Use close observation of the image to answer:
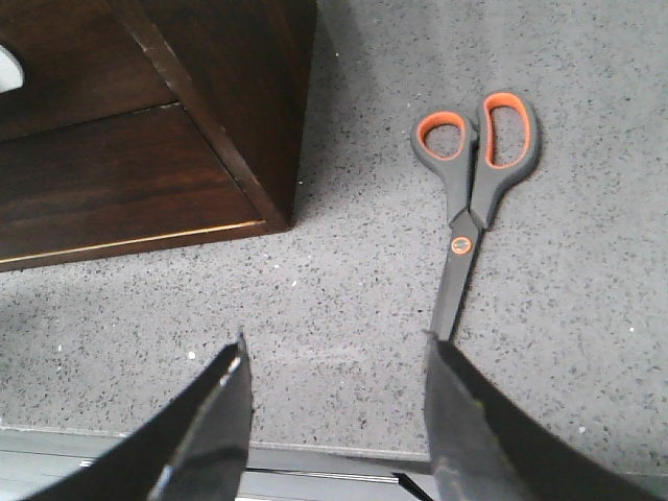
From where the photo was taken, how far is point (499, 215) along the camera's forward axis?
299 mm

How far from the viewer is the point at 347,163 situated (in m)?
0.360

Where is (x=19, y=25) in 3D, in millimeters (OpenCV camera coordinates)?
(-131, -89, 217)

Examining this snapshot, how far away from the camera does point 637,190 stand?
0.281 meters

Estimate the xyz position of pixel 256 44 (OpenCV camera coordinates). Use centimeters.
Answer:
(-4.6, -11.9, 31.7)

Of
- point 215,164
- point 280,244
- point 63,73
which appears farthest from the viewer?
point 280,244

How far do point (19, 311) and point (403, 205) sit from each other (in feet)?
0.930

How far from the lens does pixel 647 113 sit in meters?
0.306

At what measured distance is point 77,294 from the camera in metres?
0.365

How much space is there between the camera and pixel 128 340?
33.0 cm

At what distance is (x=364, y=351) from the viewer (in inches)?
10.96

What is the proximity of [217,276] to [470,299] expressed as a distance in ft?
0.529

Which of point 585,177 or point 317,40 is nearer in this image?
point 585,177

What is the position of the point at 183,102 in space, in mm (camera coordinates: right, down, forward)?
(-71, -65, 247)

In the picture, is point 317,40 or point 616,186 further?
point 317,40

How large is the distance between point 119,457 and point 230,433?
0.62 inches

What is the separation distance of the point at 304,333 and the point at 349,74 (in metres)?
0.222

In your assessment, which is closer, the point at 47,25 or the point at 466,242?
the point at 47,25

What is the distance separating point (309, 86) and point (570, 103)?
196 millimetres

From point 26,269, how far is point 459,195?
1.066ft

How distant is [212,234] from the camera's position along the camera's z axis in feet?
1.133

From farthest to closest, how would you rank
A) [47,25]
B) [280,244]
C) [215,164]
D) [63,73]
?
1. [280,244]
2. [215,164]
3. [63,73]
4. [47,25]

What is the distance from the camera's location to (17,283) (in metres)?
0.389
